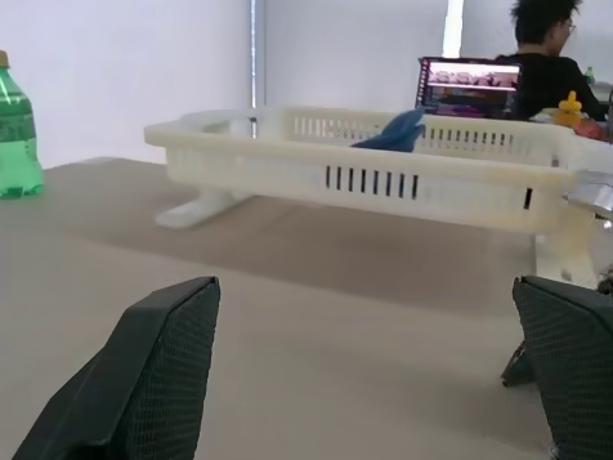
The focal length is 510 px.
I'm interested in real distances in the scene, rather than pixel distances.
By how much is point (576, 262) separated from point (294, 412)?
288mm

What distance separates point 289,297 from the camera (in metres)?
0.354

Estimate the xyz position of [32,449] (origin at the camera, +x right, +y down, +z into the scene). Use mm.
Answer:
(-32, 26, 58)

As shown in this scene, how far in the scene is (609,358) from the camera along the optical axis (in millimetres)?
69

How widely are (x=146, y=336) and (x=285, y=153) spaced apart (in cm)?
31.7

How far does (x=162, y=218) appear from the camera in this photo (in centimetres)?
50.5

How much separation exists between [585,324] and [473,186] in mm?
274

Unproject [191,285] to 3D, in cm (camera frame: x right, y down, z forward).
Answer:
(-2.1, 1.0, 9.4)

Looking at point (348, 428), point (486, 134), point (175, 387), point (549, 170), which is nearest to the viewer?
point (175, 387)

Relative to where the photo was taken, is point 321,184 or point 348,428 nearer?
point 348,428

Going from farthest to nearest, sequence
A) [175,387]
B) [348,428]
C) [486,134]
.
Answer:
[486,134] → [348,428] → [175,387]

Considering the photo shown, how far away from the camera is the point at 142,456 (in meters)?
0.064

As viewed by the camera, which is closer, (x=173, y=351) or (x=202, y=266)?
(x=173, y=351)

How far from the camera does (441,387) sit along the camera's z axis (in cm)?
24.8

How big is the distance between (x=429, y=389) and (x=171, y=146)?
11.22 inches

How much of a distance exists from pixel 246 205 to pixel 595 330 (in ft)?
1.654

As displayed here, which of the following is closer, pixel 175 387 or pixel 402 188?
pixel 175 387

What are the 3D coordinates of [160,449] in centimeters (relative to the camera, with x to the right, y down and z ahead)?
(-2.0, 3.0, 6.9)

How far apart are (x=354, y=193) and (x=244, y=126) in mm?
250

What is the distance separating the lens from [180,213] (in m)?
0.513

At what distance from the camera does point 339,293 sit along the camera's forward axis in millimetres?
359

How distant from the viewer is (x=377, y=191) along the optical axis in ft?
1.207

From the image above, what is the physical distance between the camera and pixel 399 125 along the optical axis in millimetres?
423
